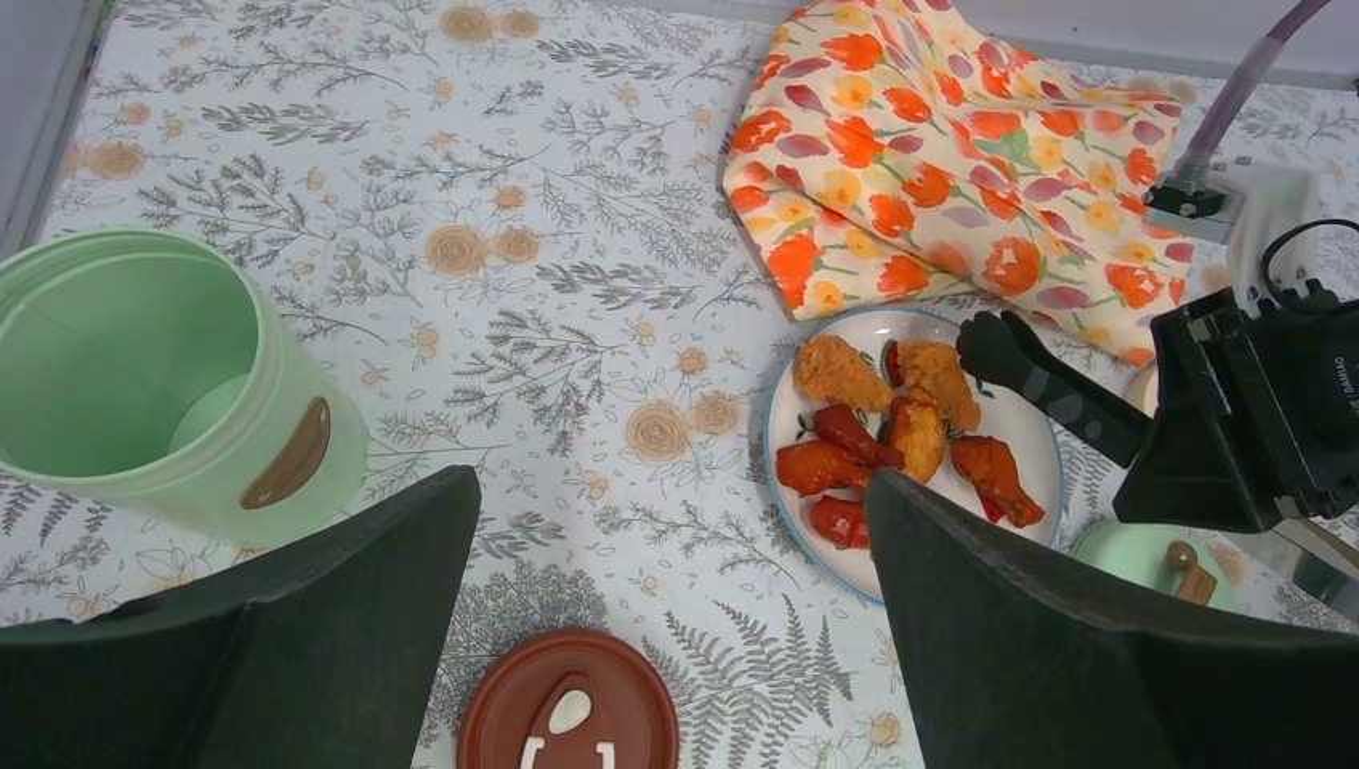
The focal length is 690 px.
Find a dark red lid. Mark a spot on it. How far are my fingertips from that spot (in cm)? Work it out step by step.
Where the fingertips would meet: pixel (672, 479), depth ≈ 14.9 cm
Dark red lid: pixel (568, 660), depth ≈ 36.8 cm
Forward = object depth - fingertip depth = 36.8 - 14.9 = 21.9 cm
Right of the fingertips ≈ -5.9 cm
Down from the fingertips ≈ 12.5 cm
Distance = sqrt(forward^2 + right^2 + down^2) = sqrt(21.9^2 + (-5.9)^2 + 12.5^2) = 25.9 cm
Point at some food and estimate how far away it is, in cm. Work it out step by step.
Location: (837, 377)
Opposite edges: (795, 359), (886, 383)
Apparent size = sqrt((886 - 795)^2 + (383 - 359)^2) = 94 px
Actual size ≈ 6.1 cm
Distance from the camera = focal length * actual size / apparent size = 690 * 6.1 / 94 = 44.8 cm
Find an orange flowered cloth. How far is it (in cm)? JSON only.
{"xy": [941, 172], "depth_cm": 48.3}
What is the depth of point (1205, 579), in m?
0.421
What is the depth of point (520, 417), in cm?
42.6
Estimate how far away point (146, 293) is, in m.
0.304
